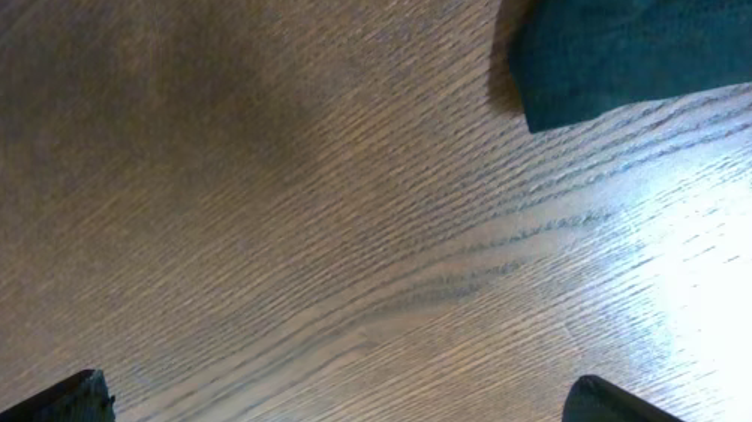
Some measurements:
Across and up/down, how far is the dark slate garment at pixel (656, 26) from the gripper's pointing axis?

right 93 millimetres, then up 64 millimetres

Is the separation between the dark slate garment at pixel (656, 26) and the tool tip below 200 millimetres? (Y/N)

Y

